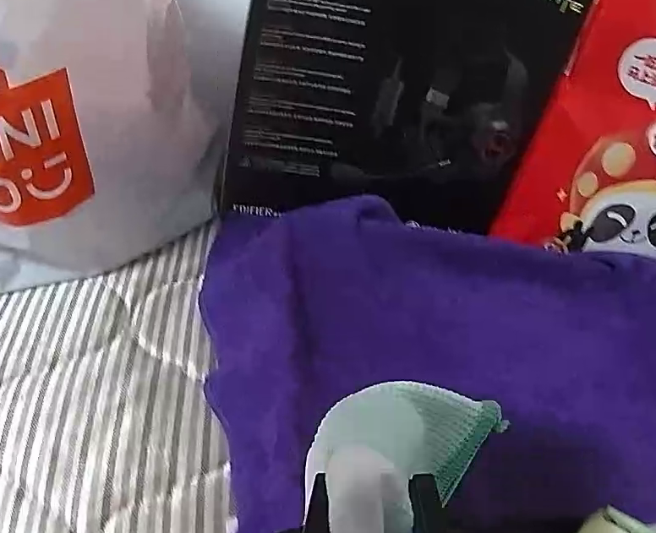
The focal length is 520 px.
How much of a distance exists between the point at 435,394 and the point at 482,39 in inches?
9.91

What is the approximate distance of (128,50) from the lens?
222 mm

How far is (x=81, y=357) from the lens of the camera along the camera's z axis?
0.271 meters

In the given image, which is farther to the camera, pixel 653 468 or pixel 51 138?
pixel 653 468

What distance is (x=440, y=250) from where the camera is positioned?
362mm

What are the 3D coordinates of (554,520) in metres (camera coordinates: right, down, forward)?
(0.109, 0.120, 0.211)

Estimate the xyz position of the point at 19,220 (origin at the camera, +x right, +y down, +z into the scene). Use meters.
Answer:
(-0.168, -0.032, 0.249)

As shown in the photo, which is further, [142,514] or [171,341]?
[171,341]

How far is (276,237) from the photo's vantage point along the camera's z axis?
0.323 m

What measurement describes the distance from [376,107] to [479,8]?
0.094m

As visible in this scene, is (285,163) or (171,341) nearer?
(171,341)

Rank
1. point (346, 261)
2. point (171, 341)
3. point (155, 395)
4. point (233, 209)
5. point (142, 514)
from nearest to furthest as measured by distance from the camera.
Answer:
point (142, 514) → point (155, 395) → point (171, 341) → point (346, 261) → point (233, 209)

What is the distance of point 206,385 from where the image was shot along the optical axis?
25.5cm

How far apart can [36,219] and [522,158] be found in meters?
0.321

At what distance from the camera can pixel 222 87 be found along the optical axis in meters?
0.357

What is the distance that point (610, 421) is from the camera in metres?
0.298

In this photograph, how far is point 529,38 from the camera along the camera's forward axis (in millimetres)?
299

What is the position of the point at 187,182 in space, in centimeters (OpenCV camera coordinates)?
(-9.5, -5.9, 34.0)

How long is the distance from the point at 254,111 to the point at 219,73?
6.3cm

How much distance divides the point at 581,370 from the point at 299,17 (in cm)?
29.9

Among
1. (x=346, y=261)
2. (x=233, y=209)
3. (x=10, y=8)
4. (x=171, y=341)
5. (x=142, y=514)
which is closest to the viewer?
(x=10, y=8)

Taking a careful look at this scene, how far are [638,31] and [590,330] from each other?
0.232m

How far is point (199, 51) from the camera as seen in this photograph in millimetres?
363
